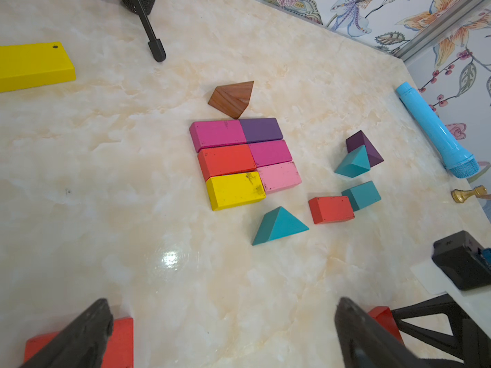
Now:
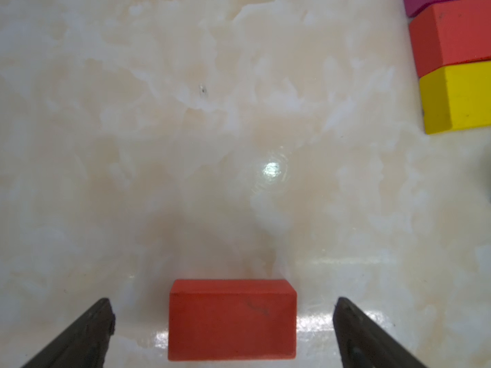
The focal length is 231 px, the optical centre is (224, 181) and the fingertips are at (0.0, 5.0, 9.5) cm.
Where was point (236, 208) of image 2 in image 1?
[91, 270]
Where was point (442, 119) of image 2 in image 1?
[215, 202]
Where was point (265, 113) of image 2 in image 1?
[114, 204]
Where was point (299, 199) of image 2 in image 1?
[138, 257]
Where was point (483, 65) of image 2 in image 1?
[228, 176]
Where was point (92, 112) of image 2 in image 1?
out of view
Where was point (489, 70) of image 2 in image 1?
[231, 178]
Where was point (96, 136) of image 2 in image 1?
out of view
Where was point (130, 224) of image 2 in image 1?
out of view
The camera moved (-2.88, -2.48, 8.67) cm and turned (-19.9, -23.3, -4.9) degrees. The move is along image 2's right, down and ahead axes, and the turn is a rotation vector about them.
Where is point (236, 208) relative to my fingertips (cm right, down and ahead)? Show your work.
Match in image 1: (91, 270)
Lens distortion: small
With the camera's turn undone = (91, 270) rotated by (19.9, 23.3, 4.9) degrees = (199, 174)
Disparity in x = 199 − 236 = -37 px
Pixels from centre = 199 − 224 = -25 px
Depth = (focal length × move right − pixels from centre × move ahead) ÷ disparity = (231 × (-2.88) − (-25) × 8.67) ÷ (-37) = (-665.28 − (-216.75)) ÷ (-37) = -448.53 ÷ (-37) = 12.1 cm
Right of the camera = (x − centre x) × depth ÷ focal length = (236 − 224) × 12.1 ÷ 231 = 0.6 cm
Down from the camera = (y − centre y) × depth ÷ focal length = (208 − 181) × 12.1 ÷ 231 = 1.4 cm
From the fingertips = (right, down, depth) − fingertips = (0.6, 1.4, 12.1) − (0.0, 5.0, 9.5) = (0.6, -3.6, 2.6) cm
Between the fingers? no
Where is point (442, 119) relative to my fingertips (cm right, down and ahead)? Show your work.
Match in image 1: (215, 202)
Lens distortion: small
With the camera's turn undone = (215, 202) rotated by (19.9, 23.3, 4.9) degrees = (317, 121)
Disparity in x = 317 − 442 = -125 px
Pixels from centre = 317 − 224 = 93 px
Depth = (focal length × move right − pixels from centre × move ahead) ÷ disparity = (231 × (-2.88) − 93 × 8.67) ÷ (-125) = (-665.28 − 806.31) ÷ (-125) = -1471.59 ÷ (-125) = 11.8 cm
Right of the camera ≈ 11.1 cm
Down from the camera ≈ -3.0 cm
From the fingertips = (right, down, depth) − fingertips = (11.1, -3.0, 11.8) − (0.0, 5.0, 9.5) = (11.1, -8.0, 2.3) cm
Between the fingers? no
